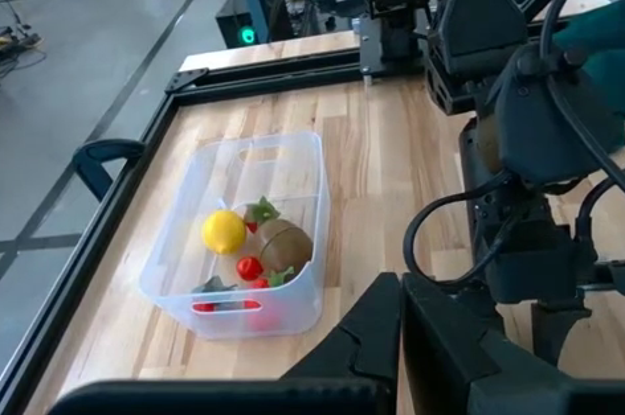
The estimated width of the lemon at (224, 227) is 4.3 centimetres.
